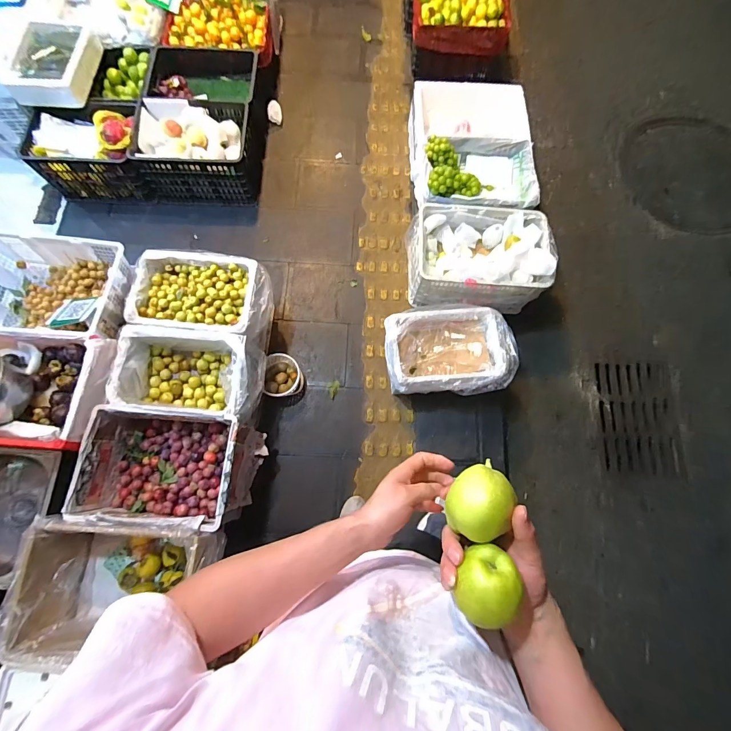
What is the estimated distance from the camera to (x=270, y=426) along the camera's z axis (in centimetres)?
154.6

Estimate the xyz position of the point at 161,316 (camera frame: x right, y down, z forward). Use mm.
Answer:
(-741, -179, 1310)

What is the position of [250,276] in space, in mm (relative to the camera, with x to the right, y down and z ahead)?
(-426, -332, 1343)

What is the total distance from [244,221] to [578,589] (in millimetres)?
2427

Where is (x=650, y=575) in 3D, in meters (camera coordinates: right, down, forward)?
(1.296, 0.954, 1.640)

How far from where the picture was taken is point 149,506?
1.193m

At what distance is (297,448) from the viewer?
1553 mm

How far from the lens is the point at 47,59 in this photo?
1.684m

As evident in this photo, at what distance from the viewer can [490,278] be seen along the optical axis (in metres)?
1.477

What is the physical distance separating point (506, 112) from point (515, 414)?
5.108 ft

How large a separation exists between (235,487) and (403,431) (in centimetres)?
71.8

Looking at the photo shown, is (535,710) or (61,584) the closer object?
(535,710)

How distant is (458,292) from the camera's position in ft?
5.261

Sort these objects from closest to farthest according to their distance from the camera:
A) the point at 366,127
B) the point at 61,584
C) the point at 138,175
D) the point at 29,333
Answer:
the point at 61,584 → the point at 29,333 → the point at 138,175 → the point at 366,127

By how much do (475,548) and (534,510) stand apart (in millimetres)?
1657

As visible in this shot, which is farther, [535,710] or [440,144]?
[440,144]

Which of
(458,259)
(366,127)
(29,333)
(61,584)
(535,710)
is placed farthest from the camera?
(366,127)

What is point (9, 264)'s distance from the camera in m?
1.356

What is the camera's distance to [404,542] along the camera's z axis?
1.969 ft

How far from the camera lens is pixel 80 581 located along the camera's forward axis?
118.6 cm

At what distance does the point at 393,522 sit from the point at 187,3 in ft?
8.923

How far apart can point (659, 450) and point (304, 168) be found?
2.339m
